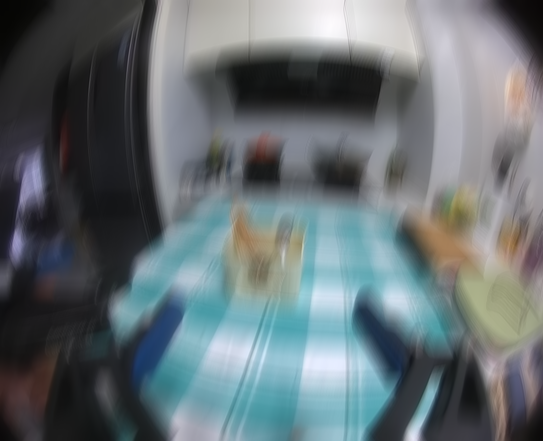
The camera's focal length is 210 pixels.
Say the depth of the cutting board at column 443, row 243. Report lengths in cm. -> 47.2 cm
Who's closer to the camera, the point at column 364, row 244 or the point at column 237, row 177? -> The point at column 364, row 244
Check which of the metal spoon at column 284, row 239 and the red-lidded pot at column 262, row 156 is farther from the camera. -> The red-lidded pot
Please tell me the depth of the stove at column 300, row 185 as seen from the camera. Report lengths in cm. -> 105.6 cm
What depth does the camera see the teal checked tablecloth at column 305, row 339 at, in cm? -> 34.6 cm
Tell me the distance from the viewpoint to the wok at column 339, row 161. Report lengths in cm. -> 89.3 cm
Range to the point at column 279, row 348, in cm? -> 33.2 cm
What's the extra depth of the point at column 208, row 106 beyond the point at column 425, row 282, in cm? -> 70.3 cm
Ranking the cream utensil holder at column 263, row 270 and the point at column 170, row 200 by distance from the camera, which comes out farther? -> The point at column 170, row 200
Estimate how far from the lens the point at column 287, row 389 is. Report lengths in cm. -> 25.8 cm
